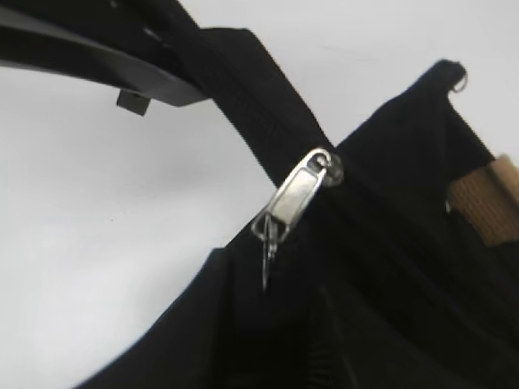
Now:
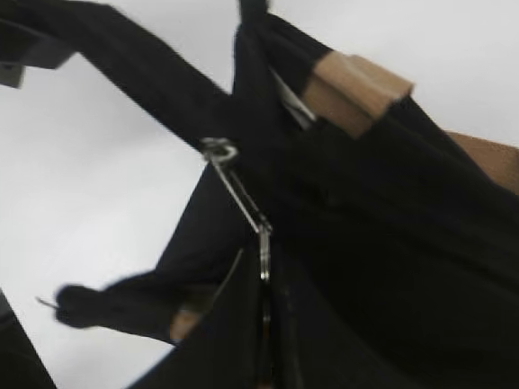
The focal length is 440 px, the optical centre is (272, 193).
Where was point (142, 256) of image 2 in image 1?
[111, 328]
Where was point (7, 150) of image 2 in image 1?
out of view
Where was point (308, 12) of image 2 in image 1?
[331, 111]
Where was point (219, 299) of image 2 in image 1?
on the gripper
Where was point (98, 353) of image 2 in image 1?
out of view
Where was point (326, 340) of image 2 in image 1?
on the gripper
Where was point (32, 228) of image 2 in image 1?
out of view
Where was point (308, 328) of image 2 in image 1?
on the gripper
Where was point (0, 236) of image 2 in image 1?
out of view
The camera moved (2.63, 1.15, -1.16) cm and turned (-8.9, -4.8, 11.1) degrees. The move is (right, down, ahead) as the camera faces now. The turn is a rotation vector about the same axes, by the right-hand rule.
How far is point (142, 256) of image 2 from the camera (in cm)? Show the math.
Same point in image 1: (111, 328)
Lens distortion: small
With the camera's turn undone = (111, 328) rotated by (8.9, 4.8, -11.1) degrees = (177, 277)
Shift in x = 177 - 142 = 35 px
Pixels from centre = 177 - 272 = -95 px
Depth = (focal length * move right - pixels from centre * move ahead) / shift = (440 * 2.63 - (-95) * (-1.16)) / 35 = (1157.2 - 110.2) / 35 = 1047 / 35 = 29.9 cm
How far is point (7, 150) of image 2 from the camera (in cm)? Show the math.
Same point in image 1: out of view, so can't triangulate
Estimated depth ~ 30.0 cm
